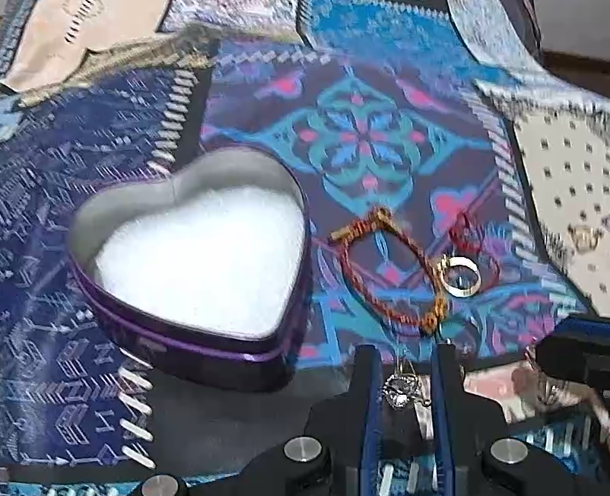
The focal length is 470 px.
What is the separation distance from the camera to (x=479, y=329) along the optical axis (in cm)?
19.9

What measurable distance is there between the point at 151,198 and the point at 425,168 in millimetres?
149

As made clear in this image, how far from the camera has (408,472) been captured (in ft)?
0.48

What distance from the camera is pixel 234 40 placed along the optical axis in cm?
34.1

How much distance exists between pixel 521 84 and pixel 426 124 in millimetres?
299

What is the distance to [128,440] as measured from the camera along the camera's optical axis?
0.15 m

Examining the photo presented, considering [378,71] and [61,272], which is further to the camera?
[378,71]

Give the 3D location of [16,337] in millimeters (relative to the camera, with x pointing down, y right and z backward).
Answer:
(37, -128, -173)

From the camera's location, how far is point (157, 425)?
15.4 centimetres

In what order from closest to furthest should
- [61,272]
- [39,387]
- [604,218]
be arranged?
[39,387] → [61,272] → [604,218]

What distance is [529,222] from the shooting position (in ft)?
0.83

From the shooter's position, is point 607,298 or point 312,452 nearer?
point 312,452

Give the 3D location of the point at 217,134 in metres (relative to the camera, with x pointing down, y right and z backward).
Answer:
(-0.061, -0.050, -0.248)

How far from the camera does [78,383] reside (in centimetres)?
16.6

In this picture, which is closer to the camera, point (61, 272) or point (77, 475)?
point (77, 475)

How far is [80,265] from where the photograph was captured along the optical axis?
166 mm

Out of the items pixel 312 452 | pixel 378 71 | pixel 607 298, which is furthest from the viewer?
pixel 378 71

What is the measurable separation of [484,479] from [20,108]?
0.37 metres

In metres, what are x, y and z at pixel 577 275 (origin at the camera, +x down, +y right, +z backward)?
(0.016, 0.153, -0.232)

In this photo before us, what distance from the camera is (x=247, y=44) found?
0.33 meters

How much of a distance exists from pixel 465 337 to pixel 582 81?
78.14 inches

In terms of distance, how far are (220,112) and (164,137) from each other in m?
0.04

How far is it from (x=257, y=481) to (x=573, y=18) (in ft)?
6.79
